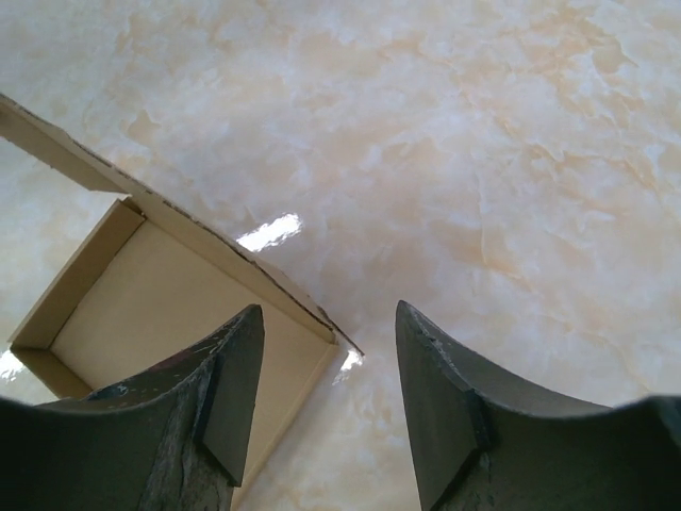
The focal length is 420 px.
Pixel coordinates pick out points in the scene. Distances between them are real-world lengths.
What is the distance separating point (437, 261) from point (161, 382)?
0.246m

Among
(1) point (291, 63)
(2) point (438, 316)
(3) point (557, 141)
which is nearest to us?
(2) point (438, 316)

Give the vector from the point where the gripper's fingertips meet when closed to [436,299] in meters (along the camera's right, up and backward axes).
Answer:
(0.072, -0.008, -0.145)

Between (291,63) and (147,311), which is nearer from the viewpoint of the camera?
(147,311)

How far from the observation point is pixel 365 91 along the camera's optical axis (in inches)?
13.96

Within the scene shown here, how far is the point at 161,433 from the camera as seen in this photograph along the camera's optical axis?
0.063 metres

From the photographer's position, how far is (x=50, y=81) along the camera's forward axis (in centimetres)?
41.3

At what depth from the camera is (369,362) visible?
287 mm

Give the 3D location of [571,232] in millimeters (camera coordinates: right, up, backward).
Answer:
(164, 19, -294)

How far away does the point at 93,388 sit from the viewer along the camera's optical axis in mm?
310

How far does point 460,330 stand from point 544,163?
0.470 ft

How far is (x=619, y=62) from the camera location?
328 millimetres

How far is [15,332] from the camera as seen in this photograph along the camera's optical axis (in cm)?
30.7

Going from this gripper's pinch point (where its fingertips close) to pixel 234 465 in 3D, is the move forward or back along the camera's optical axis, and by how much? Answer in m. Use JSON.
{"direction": "back", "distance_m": 0.039}

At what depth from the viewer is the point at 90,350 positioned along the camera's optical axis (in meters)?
0.319

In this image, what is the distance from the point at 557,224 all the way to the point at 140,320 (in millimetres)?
319

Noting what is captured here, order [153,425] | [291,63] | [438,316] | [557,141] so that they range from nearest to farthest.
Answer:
[153,425] → [438,316] → [557,141] → [291,63]

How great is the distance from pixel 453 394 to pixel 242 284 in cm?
25.3

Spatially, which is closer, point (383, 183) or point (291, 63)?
point (383, 183)

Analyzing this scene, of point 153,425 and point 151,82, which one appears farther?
point 151,82

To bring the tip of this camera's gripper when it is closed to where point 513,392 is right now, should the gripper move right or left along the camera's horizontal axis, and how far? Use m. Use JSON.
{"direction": "right", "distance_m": 0.036}

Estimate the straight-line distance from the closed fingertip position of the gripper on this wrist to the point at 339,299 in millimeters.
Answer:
155

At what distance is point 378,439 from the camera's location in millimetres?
272

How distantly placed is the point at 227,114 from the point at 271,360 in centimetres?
21.9

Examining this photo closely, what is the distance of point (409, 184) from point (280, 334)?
15.0 centimetres

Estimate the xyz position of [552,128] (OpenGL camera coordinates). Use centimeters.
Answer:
(16.4, 10.1, -32.0)

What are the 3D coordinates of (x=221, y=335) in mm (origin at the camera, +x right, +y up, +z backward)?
(-32, -21, -112)
